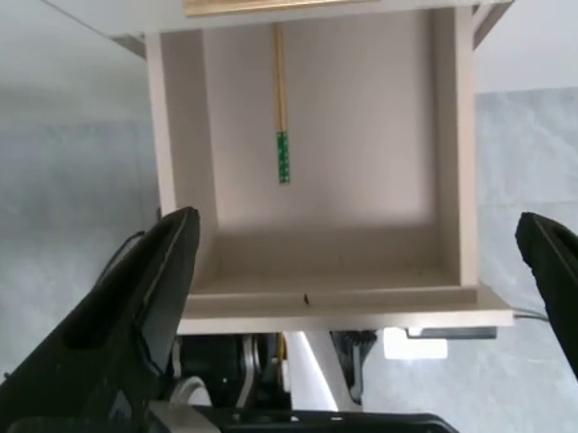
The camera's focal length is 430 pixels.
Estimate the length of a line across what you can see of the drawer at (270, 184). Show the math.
Real size ≈ 35.2 cm
Opposite edges: (161, 195), (474, 166)
Apparent size = sqrt((474 - 161)^2 + (195 - 166)^2) = 314 px
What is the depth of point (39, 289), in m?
1.083
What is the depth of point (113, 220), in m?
1.037
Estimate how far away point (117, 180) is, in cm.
102.2
